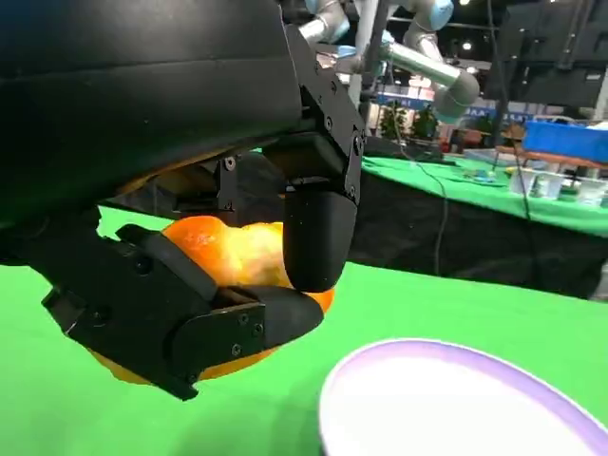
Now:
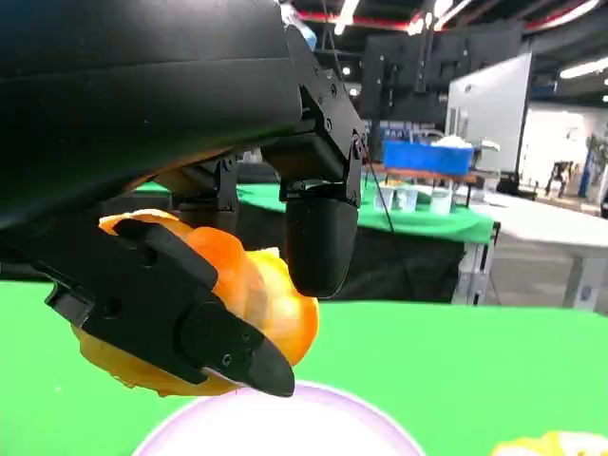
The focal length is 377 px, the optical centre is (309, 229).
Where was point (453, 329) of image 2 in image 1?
out of view
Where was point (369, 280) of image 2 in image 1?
[493, 268]
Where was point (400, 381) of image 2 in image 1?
[561, 369]
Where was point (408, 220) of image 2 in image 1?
[549, 209]
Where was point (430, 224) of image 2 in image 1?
[574, 216]
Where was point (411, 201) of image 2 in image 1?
[554, 189]
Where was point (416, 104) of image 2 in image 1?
[556, 84]
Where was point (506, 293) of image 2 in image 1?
out of view
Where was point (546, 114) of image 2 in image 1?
out of view
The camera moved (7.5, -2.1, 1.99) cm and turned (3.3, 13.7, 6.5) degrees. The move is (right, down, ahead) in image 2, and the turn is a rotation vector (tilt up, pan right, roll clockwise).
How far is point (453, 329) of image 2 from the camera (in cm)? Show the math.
Same point in image 1: out of view, so can't triangulate
Depth by eye ≈ 49.8 cm
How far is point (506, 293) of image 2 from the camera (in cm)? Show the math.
Same point in image 1: out of view, so can't triangulate
Depth by eye ≈ 223.6 cm
